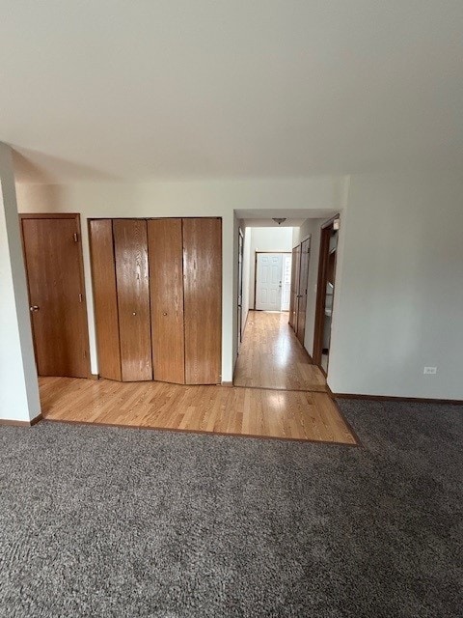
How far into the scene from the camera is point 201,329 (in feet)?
10.5

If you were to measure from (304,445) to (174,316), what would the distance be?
1.99 metres

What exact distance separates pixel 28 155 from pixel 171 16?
2.07 m

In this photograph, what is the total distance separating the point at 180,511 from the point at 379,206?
10.4 feet

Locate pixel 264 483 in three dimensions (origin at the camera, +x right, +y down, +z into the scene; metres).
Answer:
(0.23, 1.20, 1.77)

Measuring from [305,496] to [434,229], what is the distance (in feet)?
9.17

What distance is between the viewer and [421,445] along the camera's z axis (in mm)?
2189

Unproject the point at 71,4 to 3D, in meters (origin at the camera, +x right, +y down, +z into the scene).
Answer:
(-0.60, -1.15, 0.97)

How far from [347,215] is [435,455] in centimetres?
230

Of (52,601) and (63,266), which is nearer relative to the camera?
(52,601)

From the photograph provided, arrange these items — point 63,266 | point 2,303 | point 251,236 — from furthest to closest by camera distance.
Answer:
point 251,236 → point 63,266 → point 2,303

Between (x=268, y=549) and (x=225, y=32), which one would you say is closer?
(x=225, y=32)

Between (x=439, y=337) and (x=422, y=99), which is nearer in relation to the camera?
(x=422, y=99)

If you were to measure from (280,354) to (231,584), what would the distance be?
11.3ft

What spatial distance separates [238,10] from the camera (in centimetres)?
99

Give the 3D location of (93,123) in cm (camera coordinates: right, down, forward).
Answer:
(-95, -128, 177)

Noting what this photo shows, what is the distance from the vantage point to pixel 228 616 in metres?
1.09

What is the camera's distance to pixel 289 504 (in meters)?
1.61

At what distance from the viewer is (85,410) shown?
2.66 metres

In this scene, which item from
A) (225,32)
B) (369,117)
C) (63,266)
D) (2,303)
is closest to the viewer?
(225,32)

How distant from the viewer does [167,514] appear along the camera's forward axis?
5.05 ft

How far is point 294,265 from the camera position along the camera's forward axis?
6.53 meters

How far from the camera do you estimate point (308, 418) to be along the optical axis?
2.58 meters
